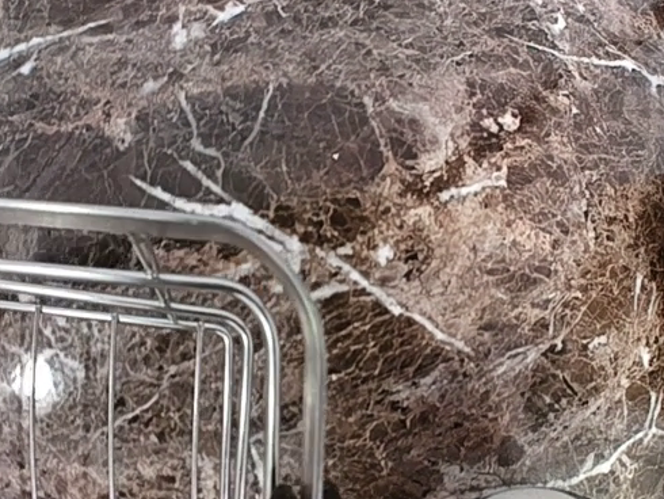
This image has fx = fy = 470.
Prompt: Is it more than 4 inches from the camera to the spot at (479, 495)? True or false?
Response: true

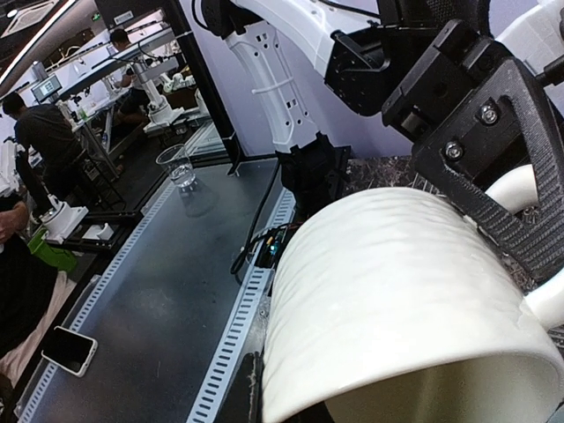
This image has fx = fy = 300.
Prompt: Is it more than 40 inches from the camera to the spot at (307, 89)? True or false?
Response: false

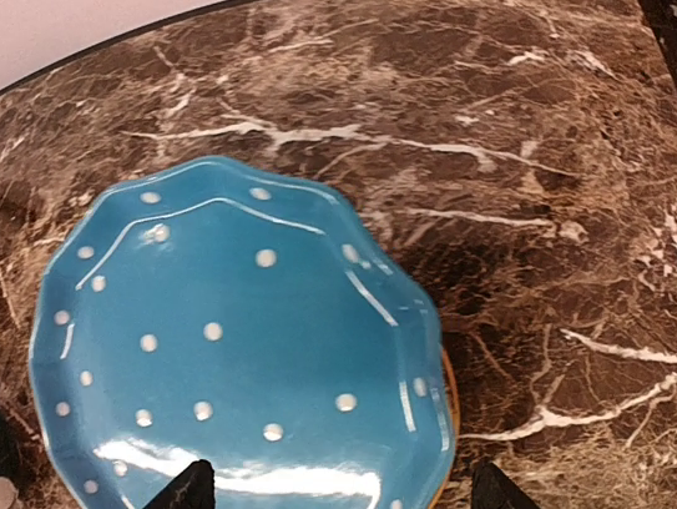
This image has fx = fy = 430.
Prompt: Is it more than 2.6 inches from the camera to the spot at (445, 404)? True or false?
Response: true

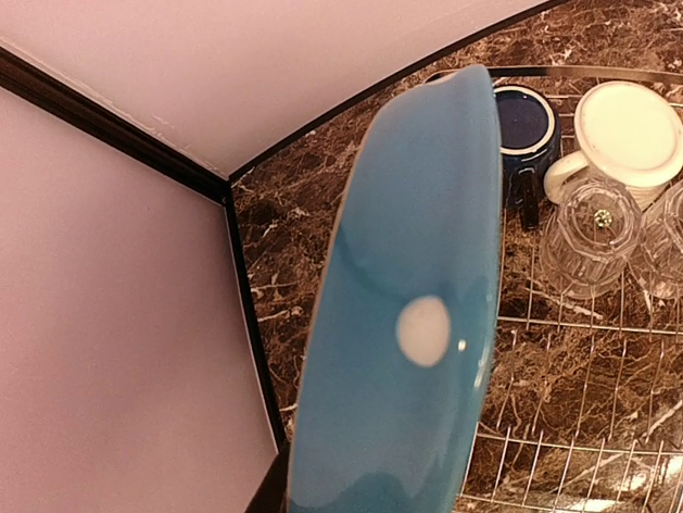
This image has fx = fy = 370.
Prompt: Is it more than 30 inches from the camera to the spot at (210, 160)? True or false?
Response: false

